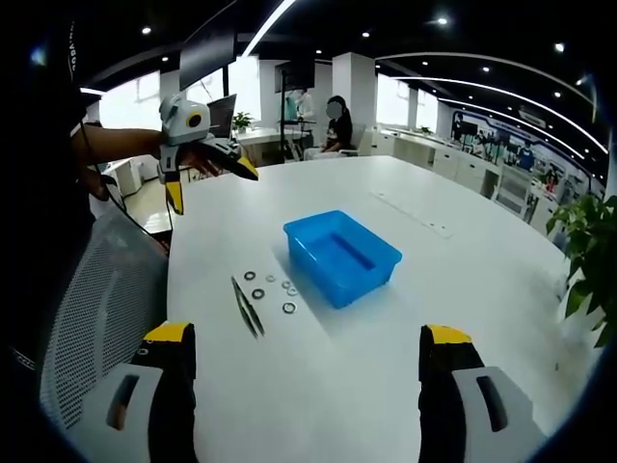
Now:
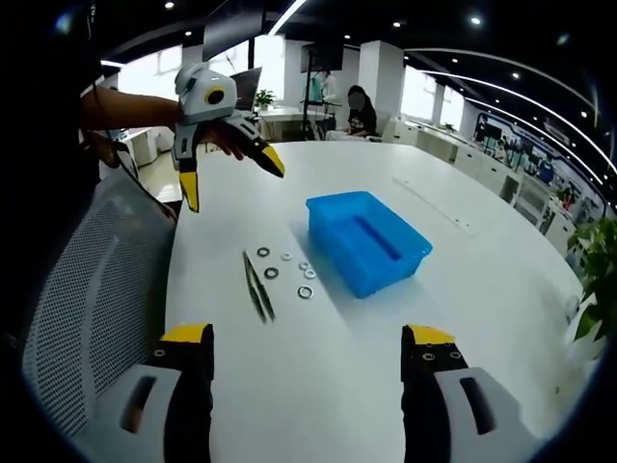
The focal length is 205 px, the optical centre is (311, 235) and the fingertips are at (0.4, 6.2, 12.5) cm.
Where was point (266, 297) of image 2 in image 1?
[255, 316]
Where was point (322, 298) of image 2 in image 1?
[304, 312]
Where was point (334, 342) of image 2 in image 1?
[317, 350]
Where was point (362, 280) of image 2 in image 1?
[338, 292]
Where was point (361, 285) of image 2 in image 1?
[337, 298]
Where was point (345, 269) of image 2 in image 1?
[323, 284]
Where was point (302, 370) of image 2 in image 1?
[291, 376]
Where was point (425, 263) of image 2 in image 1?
[398, 270]
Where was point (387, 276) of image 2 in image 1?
[361, 286]
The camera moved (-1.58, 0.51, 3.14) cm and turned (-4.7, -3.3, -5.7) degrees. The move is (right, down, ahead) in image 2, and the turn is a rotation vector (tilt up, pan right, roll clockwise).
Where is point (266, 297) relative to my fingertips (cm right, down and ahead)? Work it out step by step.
Same point in image 1: (255, 316)
Lens distortion: small
Corrected for the turn = (255, 316) rotated by (4.7, 3.3, 5.7) degrees = (262, 291)
Shift in y = 291 − 297 = -6 px, too small to triangulate
Estimated depth ≈ 23.1 cm
Right of the camera ≈ -5.4 cm
Down from the camera ≈ 7.4 cm
Offset = (right, down, depth) − fingertips = (-5.4, 7.4, 23.1) − (0.4, 6.2, 12.5) = (-5.8, 1.2, 10.6) cm
Would closing now pinch that exact spot? no
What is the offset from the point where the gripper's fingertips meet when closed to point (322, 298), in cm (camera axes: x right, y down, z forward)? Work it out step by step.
Same point in image 1: (304, 312)
Lens distortion: small
Corrected for the turn = (304, 312) rotated by (4.7, 3.3, 5.7) degrees = (309, 293)
Shift in x = 309 − 322 = -13 px
Pixels from centre = 309 − 311 = -2 px
Depth = (focal length × move right − pixels from centre × move ahead) ÷ shift = (205 × (-1.58) − (-2) × 3.14) ÷ (-13) = (-323.9 − (-6.28)) ÷ (-13) = -317.62 ÷ (-13) = 24.4 cm
Right of the camera ≈ 1.4 cm
Down from the camera ≈ 7.8 cm
Offset = (right, down, depth) − fingertips = (1.4, 7.8, 24.4) − (0.4, 6.2, 12.5) = (1.0, 1.6, 11.9) cm
Would closing now pinch that exact spot? no
